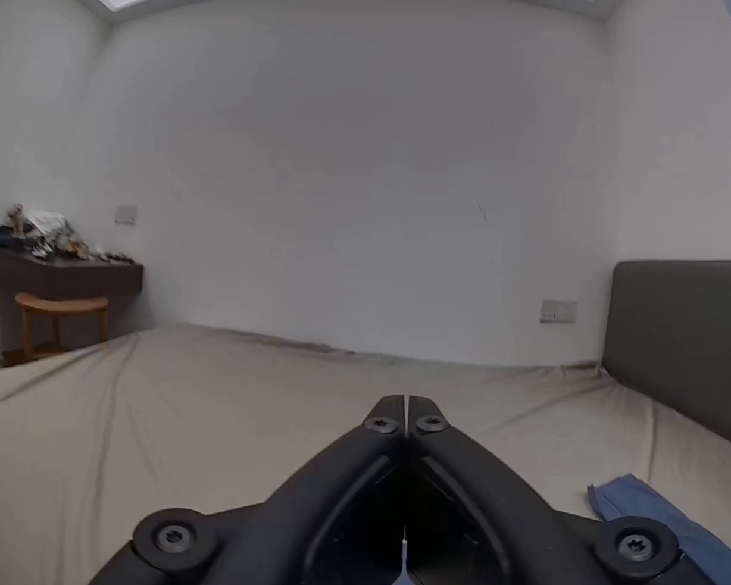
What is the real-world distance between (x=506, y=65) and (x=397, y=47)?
0.532 meters

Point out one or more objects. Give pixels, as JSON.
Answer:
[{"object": "shirt", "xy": [710, 560]}]

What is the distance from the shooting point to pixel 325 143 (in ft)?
4.538

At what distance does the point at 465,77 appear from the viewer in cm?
128.1

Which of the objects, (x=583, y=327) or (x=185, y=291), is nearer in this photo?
(x=583, y=327)

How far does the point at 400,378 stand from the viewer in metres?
1.174

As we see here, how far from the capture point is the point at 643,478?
0.494 m

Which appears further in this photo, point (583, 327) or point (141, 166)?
point (141, 166)

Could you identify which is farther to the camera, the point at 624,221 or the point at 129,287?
the point at 129,287

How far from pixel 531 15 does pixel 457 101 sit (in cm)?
72.7

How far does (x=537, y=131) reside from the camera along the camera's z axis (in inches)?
49.72

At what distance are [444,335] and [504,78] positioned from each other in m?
1.218

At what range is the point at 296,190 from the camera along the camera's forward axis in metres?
1.416

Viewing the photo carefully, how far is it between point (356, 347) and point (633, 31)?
6.619 feet

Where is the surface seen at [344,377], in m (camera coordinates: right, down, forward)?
(-0.076, 0.292, 1.145)

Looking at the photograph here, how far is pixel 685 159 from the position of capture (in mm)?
776

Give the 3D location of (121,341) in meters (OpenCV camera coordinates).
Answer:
(-0.942, 0.213, 1.099)

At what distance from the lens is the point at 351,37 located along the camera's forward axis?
132.5cm
